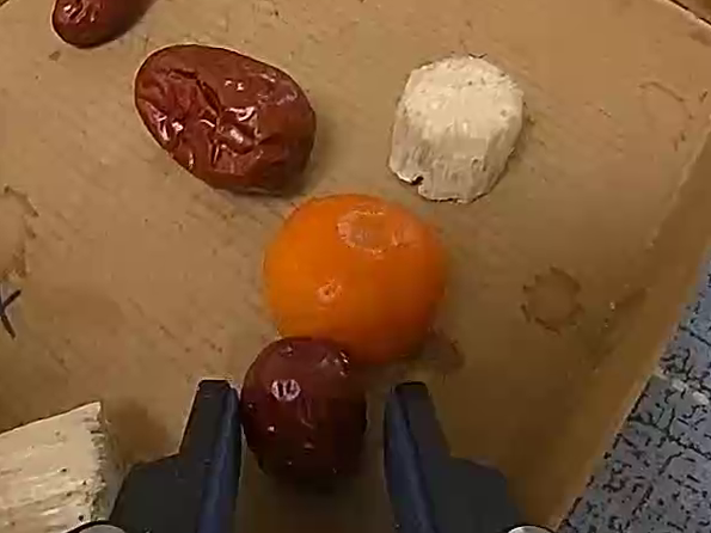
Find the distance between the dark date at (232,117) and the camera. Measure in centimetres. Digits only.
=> 14.8
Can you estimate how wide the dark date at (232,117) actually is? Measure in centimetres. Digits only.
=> 2.7
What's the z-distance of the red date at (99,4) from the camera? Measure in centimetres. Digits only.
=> 18.5
